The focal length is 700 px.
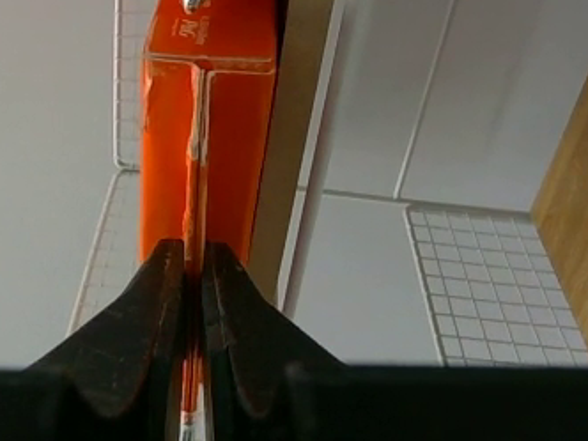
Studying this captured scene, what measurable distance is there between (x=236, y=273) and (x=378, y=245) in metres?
0.29

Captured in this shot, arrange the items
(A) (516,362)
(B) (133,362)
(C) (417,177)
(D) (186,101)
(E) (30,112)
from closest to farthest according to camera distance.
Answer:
1. (B) (133,362)
2. (D) (186,101)
3. (A) (516,362)
4. (E) (30,112)
5. (C) (417,177)

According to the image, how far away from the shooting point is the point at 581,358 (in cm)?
34.4

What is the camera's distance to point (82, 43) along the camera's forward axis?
346 mm

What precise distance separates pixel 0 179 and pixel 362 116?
21.6 centimetres

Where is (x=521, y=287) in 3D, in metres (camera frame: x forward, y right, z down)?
(0.376, 0.114, 0.033)

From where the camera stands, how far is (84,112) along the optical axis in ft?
1.23

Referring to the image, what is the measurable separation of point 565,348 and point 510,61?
0.14 m

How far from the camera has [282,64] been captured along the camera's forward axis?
139 millimetres

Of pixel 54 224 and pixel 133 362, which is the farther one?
pixel 54 224

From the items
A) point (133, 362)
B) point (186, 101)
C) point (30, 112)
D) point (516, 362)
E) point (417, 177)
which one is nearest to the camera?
point (133, 362)

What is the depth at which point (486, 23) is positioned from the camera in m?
0.34

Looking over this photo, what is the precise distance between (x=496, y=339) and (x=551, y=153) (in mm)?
111

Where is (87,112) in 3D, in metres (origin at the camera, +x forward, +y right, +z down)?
(0.374, -0.114, -0.060)

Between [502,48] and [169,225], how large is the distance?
262 millimetres

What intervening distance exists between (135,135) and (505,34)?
0.20 metres

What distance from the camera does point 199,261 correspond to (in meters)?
0.13

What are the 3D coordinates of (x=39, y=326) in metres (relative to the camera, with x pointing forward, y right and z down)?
(0.486, -0.181, 0.076)

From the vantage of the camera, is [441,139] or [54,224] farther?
[54,224]

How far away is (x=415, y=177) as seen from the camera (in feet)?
1.33

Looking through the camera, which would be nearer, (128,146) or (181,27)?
(181,27)

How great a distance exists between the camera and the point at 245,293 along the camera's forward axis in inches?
4.32

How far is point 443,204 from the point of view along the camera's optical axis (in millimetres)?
416
